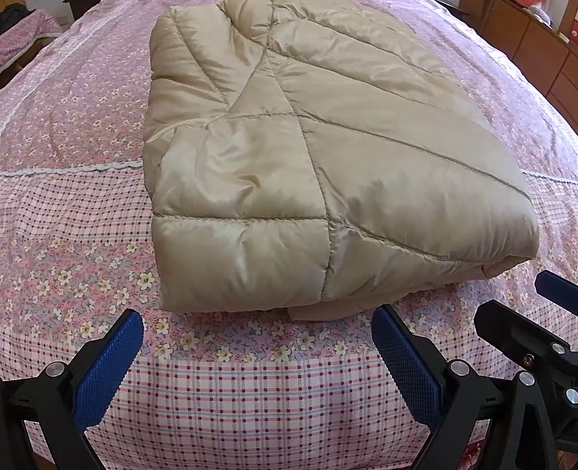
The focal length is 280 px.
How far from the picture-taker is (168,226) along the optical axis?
0.09 metres

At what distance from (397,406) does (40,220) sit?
0.969ft

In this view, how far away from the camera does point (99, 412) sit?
0.189ft

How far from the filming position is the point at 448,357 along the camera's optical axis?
0.15m

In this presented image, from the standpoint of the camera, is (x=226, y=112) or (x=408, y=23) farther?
(x=408, y=23)

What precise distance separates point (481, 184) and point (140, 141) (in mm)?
263

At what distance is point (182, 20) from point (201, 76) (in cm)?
5.8

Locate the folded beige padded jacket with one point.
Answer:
(307, 160)

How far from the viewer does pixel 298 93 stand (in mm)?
128

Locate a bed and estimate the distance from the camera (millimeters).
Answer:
[30, 225], 158 millimeters

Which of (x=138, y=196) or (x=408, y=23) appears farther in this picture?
(x=408, y=23)

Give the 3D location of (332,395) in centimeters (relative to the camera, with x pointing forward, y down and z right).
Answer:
(13.8, 9.0, 2.7)

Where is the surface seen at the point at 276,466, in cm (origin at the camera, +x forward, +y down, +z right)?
(11.6, 12.8, -0.2)

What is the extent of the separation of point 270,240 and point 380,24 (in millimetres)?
193

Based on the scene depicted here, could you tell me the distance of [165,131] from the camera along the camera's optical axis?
0.11m

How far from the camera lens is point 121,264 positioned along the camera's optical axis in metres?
0.16

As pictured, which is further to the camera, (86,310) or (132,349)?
(86,310)

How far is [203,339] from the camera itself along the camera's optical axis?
0.14 metres

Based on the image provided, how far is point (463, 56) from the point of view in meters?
0.47
